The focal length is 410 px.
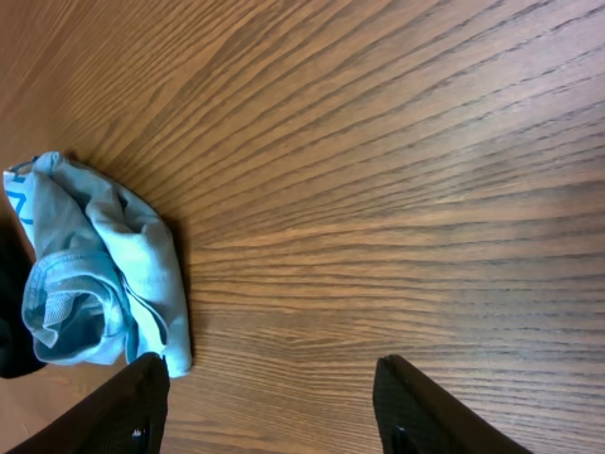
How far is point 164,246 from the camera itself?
0.976 ft

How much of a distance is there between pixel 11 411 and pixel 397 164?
3.492 feet

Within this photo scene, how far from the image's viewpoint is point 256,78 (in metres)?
0.23

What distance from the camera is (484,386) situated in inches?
8.14

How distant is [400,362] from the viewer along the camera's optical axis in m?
0.09

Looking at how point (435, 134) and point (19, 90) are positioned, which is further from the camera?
point (19, 90)

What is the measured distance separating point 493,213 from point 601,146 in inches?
1.73

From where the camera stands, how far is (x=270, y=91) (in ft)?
0.75

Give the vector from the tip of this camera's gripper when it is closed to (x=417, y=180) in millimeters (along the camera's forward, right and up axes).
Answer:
(101, 61, 56)

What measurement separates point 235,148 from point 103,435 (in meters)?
0.21

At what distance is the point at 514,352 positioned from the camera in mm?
194

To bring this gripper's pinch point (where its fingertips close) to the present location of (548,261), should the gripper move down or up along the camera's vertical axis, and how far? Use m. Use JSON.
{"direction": "up", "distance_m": 0.020}

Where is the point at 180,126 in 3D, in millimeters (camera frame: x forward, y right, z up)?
(281, -86, 70)

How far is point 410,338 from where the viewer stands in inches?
8.80

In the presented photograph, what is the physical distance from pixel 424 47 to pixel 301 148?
0.262 feet

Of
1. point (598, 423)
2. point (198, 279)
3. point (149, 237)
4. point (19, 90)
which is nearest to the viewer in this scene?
point (598, 423)

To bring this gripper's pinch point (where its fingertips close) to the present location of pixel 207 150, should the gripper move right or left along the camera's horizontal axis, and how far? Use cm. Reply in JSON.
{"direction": "left", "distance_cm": 5.7}

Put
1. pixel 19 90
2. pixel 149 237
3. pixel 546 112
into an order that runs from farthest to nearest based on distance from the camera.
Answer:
1. pixel 19 90
2. pixel 149 237
3. pixel 546 112

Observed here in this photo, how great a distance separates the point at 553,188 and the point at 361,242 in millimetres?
91

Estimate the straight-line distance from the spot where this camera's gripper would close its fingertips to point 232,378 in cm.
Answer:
26.3

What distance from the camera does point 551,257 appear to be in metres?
0.17

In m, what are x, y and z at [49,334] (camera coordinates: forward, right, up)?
(0.310, -0.202, -0.086)

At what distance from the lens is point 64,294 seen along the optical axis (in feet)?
0.97

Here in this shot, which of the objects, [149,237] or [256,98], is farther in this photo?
[149,237]

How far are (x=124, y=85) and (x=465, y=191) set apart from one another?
26.0cm

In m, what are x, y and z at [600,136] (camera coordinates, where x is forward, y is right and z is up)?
(0.152, 0.105, 0.032)

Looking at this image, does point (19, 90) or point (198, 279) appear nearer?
point (198, 279)
